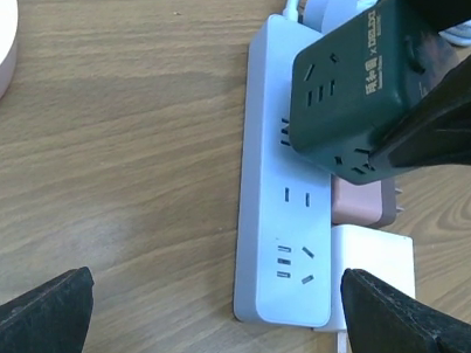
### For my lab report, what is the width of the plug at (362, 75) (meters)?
0.072 m.

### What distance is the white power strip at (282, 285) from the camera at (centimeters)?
21.8 cm.

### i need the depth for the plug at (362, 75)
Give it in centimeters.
17.9 cm.

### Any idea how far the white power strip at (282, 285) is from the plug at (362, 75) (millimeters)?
100 mm.

